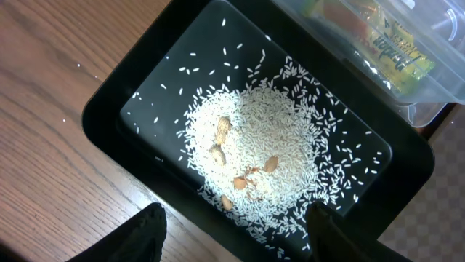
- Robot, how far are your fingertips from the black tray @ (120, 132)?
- 18.2 cm.
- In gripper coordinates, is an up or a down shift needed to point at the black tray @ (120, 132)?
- Down.
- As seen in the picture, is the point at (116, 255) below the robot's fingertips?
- Yes.
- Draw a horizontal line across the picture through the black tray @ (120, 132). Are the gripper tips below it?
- Yes.
